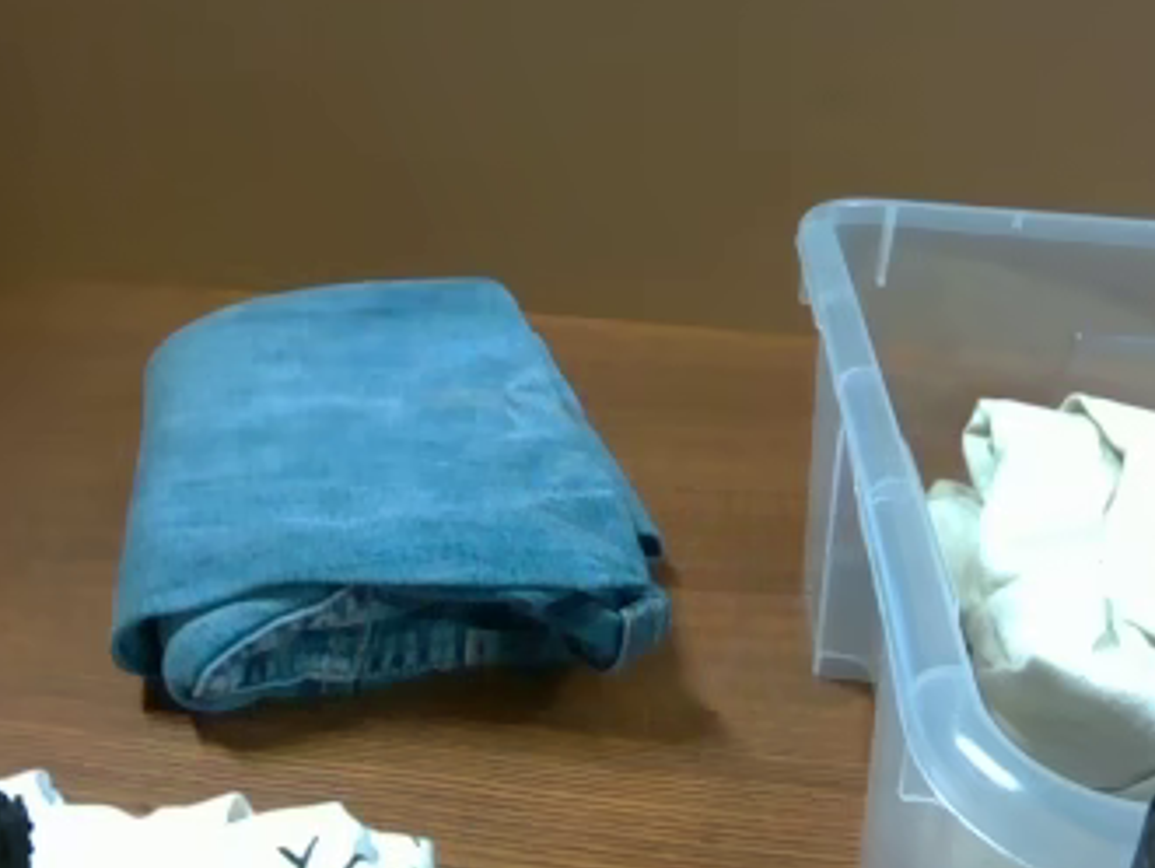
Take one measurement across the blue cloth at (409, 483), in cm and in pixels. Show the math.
Physical size ≈ 16.4 cm
Edge pixels: (130, 514), (610, 462)
Size in pixels = √((610 - 130)² + (514 - 462)²) = 483 px
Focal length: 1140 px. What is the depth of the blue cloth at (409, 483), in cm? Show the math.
Depth = focal length · physical size / size in pixels = 1140 · 16.4 / 483 = 38.7 cm
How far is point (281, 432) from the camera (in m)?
0.407
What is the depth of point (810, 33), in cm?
53.9
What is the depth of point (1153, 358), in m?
0.387
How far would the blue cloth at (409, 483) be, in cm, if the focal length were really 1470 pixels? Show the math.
Depth = focal length · physical size / size in pixels = 1470 · 16.4 / 483 = 49.9 cm
